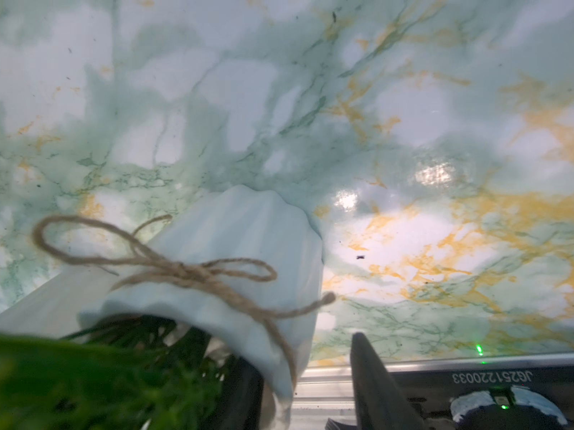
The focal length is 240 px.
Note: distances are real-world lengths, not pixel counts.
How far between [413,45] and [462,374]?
20.2 centimetres

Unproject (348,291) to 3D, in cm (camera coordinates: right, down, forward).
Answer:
(4.2, 4.8, 16.0)

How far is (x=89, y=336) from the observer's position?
0.270 ft

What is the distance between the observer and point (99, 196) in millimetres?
171

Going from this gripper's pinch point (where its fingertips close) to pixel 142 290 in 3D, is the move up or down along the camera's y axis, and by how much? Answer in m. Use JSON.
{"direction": "up", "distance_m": 0.026}

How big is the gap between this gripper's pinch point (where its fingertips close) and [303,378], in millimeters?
152

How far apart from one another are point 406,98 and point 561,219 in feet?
0.315

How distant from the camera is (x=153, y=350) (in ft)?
0.260

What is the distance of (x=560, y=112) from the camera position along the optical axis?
0.298 feet

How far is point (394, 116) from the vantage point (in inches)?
4.20

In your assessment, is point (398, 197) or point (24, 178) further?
point (24, 178)

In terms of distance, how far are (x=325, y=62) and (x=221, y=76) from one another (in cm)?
5.0

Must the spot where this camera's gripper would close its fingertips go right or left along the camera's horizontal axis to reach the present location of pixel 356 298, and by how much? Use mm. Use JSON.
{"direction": "right", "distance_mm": 41}

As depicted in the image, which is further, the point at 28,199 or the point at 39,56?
the point at 28,199

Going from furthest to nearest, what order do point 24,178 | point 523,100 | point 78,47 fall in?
point 24,178
point 78,47
point 523,100

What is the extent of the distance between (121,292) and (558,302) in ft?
0.710

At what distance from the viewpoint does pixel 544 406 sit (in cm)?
14.8

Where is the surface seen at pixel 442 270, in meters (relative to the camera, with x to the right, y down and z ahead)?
(0.092, 0.030, 0.137)

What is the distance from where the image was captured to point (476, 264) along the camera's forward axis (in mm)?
130

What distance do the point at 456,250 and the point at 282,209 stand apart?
0.099 meters

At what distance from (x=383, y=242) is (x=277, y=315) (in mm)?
79

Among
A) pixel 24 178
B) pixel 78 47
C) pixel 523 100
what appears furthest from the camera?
pixel 24 178

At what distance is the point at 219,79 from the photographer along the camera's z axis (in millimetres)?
118

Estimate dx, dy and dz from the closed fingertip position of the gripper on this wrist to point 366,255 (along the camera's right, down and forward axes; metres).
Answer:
(0.042, -0.026, 0.048)

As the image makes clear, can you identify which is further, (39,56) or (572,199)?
(39,56)

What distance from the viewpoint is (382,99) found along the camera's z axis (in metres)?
0.105

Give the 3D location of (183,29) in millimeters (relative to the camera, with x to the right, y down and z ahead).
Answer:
(-47, -79, 112)
